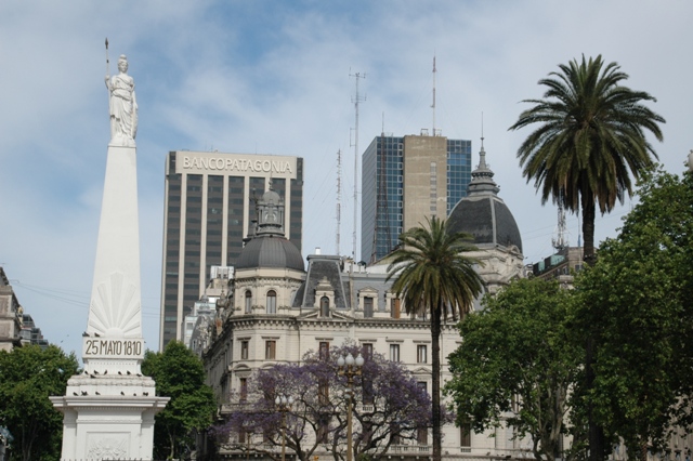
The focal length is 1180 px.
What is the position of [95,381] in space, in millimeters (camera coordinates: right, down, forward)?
(-9311, 5611, 43750)

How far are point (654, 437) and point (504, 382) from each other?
76.7 feet

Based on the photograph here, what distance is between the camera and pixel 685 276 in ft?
147

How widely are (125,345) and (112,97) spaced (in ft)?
33.6

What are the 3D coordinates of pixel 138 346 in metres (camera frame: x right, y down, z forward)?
(-8.05, 4.50, 45.50)

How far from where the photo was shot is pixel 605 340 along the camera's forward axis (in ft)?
158

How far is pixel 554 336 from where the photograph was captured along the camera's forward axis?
188ft

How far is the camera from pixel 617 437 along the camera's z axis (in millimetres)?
56812

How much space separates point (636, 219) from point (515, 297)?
83.5 ft

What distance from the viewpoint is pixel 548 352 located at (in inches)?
2822

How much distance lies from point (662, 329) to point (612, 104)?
33.3ft

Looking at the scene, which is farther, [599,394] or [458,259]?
[458,259]

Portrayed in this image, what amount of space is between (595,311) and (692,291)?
4.34m

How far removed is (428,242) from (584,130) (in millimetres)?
16077

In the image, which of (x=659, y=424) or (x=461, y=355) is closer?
(x=659, y=424)

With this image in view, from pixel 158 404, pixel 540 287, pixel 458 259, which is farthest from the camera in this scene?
pixel 540 287

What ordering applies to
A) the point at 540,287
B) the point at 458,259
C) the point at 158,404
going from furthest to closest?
the point at 540,287 → the point at 458,259 → the point at 158,404

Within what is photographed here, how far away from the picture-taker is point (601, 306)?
47.3 m

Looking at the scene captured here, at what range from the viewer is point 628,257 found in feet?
155

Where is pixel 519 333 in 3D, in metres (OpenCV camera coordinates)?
(10.52, 6.30, 71.75)

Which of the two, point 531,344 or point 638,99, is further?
point 531,344

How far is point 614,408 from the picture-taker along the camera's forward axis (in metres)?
48.1

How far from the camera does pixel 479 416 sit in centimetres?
7094
